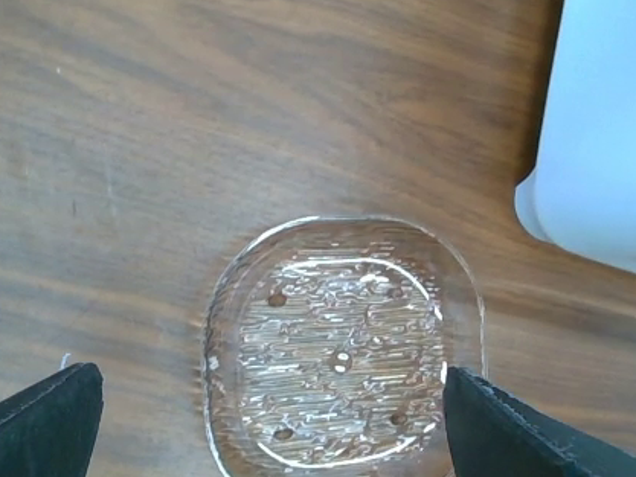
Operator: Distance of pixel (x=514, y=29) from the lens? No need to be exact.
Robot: 34 cm
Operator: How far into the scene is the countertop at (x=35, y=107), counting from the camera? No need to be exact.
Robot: 26 cm
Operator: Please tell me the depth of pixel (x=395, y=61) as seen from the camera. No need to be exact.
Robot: 31 cm
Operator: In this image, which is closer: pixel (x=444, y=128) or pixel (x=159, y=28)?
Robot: pixel (x=159, y=28)
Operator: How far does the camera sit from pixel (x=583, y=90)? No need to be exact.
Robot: 28 cm
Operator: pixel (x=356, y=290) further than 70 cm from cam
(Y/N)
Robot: N
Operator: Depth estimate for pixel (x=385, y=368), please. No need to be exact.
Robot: 30 cm
